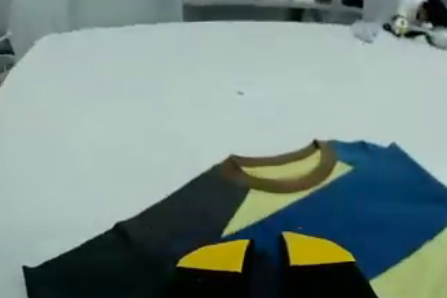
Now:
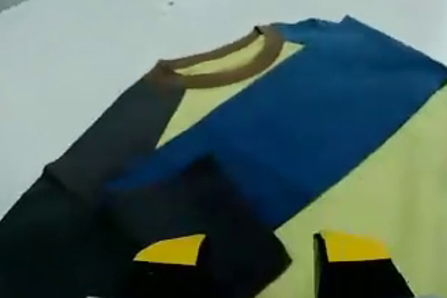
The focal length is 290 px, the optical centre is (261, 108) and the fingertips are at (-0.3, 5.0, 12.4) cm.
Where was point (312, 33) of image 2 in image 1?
[361, 155]
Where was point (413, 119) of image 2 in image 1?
[427, 245]
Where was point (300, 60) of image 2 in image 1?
[348, 181]
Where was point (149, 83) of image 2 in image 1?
[219, 175]
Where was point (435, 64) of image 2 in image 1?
out of view
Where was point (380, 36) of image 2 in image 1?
[416, 167]
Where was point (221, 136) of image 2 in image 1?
[275, 238]
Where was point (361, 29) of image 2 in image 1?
[402, 158]
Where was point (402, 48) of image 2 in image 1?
[431, 181]
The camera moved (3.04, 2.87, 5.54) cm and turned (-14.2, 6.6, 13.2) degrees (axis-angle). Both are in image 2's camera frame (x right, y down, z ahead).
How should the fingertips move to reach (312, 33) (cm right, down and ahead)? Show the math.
Match in image 1: (361, 155)
Lens distortion: too large to triangulate
Depth ≈ 31.5 cm
Right of the camera ≈ 5.7 cm
Down from the camera ≈ -8.5 cm
Offset = (right, down, depth) - fingertips = (5.7, -8.5, 31.5) - (-0.3, 5.0, 12.4) = (6.0, -13.5, 19.1) cm
Would closing now pinch that exact spot? no
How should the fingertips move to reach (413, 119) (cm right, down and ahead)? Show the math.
Match in image 1: (427, 245)
Lens distortion: too large to triangulate
Depth ≈ 21.3 cm
Right of the camera ≈ 12.4 cm
Down from the camera ≈ 0.8 cm
Offset = (right, down, depth) - fingertips = (12.4, 0.8, 21.3) - (-0.3, 5.0, 12.4) = (12.7, -4.2, 8.9) cm
Would closing now pinch that exact spot? no
